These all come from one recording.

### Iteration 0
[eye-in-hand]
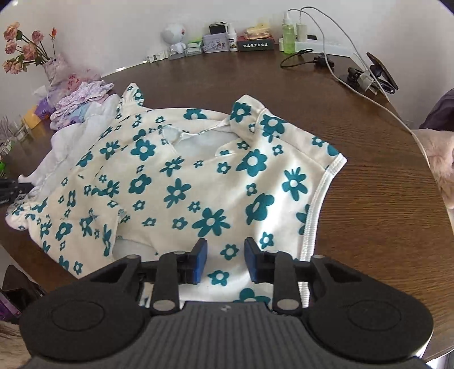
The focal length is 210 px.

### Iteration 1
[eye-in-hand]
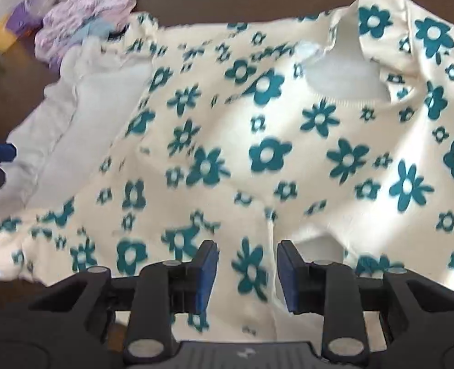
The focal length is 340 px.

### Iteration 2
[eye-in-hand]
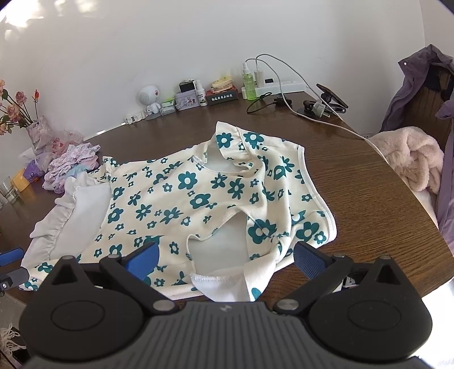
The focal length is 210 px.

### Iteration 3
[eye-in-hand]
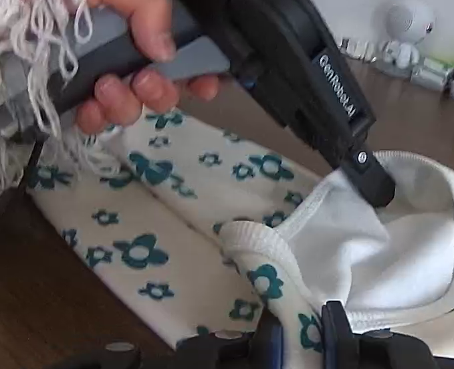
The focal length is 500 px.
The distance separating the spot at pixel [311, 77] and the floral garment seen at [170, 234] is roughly 10 cm.
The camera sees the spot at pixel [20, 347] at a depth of 17 cm.
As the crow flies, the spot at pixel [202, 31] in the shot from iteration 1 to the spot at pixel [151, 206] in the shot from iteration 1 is 19 cm.
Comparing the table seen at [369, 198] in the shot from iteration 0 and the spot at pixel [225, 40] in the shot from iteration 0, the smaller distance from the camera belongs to the table seen at [369, 198] in the shot from iteration 0.
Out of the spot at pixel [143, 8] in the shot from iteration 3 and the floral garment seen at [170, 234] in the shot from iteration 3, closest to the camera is the spot at pixel [143, 8] in the shot from iteration 3.
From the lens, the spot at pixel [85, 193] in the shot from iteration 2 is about 37 cm away.
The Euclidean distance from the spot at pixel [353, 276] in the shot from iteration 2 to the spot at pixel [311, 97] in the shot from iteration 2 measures 61 cm.
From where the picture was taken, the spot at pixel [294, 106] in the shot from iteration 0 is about 29 cm away.
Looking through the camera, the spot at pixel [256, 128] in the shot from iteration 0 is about 23 cm away.
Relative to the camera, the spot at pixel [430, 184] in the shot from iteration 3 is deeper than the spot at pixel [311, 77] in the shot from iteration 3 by 3 cm.
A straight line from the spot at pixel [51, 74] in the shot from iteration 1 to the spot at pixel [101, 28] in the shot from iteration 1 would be 11 cm long.
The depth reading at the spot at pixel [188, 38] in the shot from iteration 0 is 59 cm.
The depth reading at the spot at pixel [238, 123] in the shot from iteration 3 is 41 cm.
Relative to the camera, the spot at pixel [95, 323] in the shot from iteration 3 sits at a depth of 20 cm.
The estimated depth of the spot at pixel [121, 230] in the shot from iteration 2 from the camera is 27 cm.
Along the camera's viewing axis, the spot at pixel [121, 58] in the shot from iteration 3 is 22 cm out.
